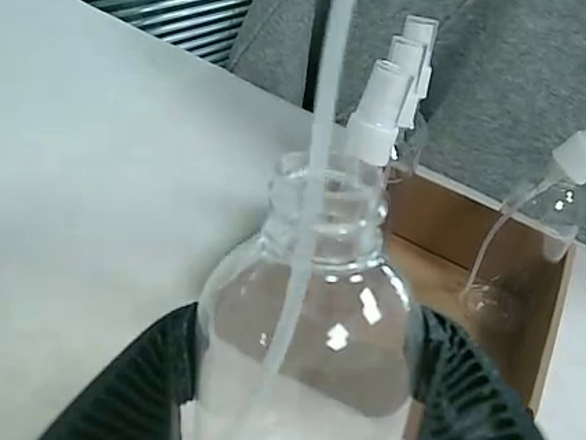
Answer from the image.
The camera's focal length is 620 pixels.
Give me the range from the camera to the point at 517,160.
45.7 centimeters
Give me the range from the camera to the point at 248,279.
11.9 centimeters
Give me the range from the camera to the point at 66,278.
33.8 centimeters
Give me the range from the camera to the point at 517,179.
46.3 centimeters
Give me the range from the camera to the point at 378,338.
11.6 centimeters
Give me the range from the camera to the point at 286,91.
56.8 centimeters
